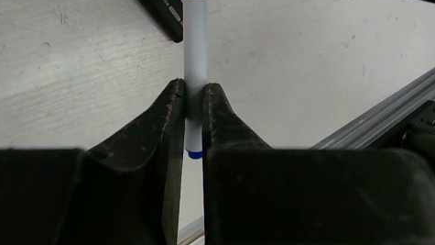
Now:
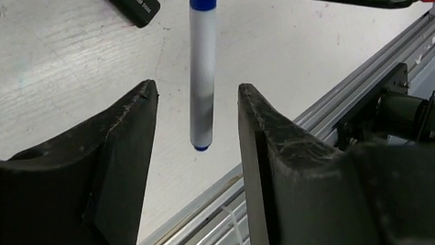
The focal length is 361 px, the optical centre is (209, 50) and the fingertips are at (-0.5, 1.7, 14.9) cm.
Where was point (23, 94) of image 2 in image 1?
[72, 91]
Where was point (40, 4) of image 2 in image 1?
[94, 15]
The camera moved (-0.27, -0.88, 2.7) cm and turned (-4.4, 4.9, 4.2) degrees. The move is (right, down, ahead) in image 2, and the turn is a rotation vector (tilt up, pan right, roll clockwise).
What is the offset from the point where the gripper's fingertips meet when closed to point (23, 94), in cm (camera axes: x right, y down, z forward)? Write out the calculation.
In image 1: (72, 91)
Lens distortion: small
With the camera's turn undone = (72, 91) rotated by (4.4, -4.9, -4.2) degrees = (39, 75)
Disparity in y = 75 − 94 = -19 px
Pixels from centre = 75 − 50 = 25 px
Depth = (focal length × move down − pixels from centre × move ahead) / disparity = (361 × (-0.88) − 25 × 2.7) / (-19) = (-317.68 − 67.5) / (-19) = -385.18 / (-19) = 20.3 cm
Right of the camera = (x − centre x) × depth / focal length = (23 − 209) × 20.3 / 361 = -10.5 cm
Down from the camera = (y − centre y) × depth / focal length = (94 − 50) × 20.3 / 361 = 2.5 cm
From the fingertips = (right, down, depth) − fingertips = (-10.5, 2.5, 20.3) − (-0.5, 1.7, 14.9) = (-10.0, 0.8, 5.4) cm
Between the fingers? no
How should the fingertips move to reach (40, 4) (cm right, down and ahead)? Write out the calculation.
In image 1: (94, 15)
Lens distortion: small, but the shift is too small to rely on once the turn is undone
Estimated depth ≈ 21.2 cm
Right of the camera = (x − centre x) × depth / focal length = (40 − 209) × 21.2 / 361 = -9.9 cm
Down from the camera = (y − centre y) × depth / focal length = (4 − 50) × 21.2 / 361 = -2.7 cm
From the fingertips = (right, down, depth) − fingertips = (-9.9, -2.7, 21.2) − (-0.5, 1.7, 14.9) = (-9.4, -4.4, 6.3) cm
Between the fingers? no
